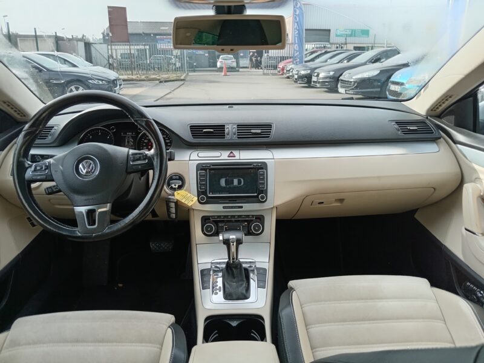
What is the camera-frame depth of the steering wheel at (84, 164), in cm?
88.8
